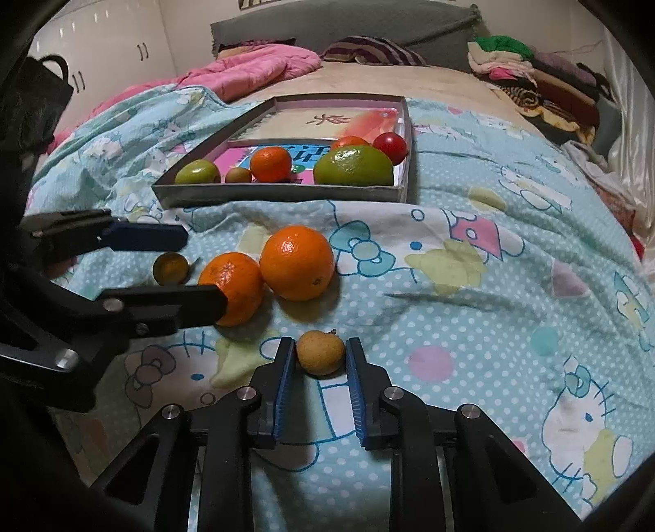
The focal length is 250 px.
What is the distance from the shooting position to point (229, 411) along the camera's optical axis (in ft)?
0.22

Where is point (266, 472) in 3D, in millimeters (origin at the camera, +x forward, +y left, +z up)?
(84, 24, -82)

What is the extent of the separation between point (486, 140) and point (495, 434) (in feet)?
1.21

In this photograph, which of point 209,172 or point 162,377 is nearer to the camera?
point 162,377

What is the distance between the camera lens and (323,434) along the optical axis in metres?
0.09

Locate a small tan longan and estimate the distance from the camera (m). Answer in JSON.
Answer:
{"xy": [320, 352], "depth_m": 0.111}

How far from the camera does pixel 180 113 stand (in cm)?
38.9

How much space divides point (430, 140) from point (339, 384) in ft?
0.95

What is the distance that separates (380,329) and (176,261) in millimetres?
138

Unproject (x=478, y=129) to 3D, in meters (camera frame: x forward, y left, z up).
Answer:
(0.291, -0.247, 0.240)

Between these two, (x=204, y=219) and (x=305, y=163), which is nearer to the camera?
(x=204, y=219)

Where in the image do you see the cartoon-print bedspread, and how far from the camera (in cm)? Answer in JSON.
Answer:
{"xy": [471, 311], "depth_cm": 11.5}

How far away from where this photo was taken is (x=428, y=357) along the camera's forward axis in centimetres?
10.9

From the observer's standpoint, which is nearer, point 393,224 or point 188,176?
point 393,224

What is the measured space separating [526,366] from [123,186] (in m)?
0.40

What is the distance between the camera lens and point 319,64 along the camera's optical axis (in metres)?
0.91

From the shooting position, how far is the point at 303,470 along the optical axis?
84 millimetres

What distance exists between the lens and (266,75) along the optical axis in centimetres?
62.3

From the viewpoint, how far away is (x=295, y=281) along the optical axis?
0.401 feet
